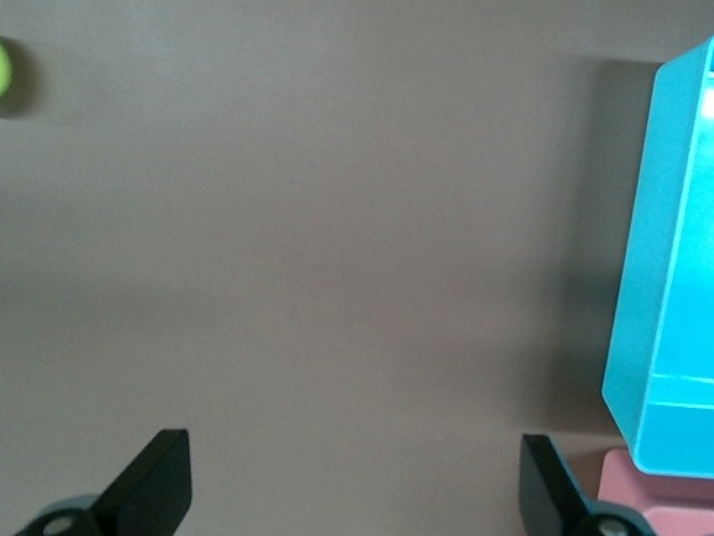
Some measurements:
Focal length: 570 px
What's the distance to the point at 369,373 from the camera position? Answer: Roughly 51.5 cm
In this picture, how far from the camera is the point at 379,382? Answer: Roughly 51.6 cm
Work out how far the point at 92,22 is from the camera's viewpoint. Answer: Roughly 46.5 cm
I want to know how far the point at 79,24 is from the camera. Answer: Roughly 46.7 cm
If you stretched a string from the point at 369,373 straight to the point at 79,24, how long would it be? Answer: Roughly 38.3 cm
